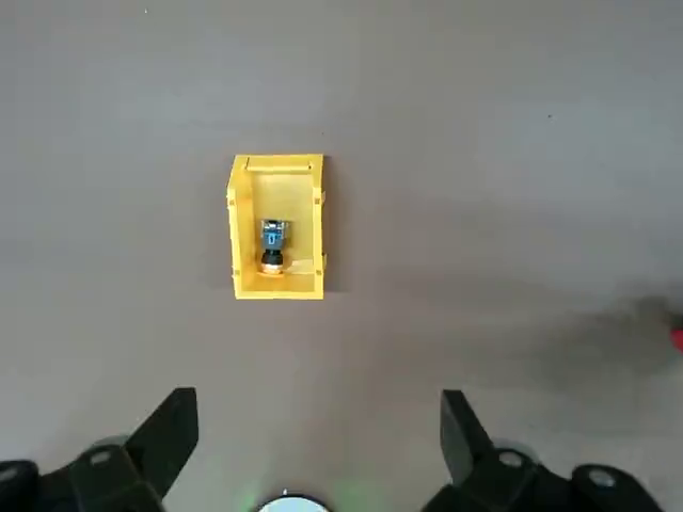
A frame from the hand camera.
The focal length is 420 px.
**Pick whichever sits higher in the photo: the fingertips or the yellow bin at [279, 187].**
The yellow bin at [279, 187].

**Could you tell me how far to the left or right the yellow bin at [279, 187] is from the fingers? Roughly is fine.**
9 cm to the left.

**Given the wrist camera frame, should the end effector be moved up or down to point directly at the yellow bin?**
Up.

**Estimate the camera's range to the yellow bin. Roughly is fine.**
Approximately 56 cm.

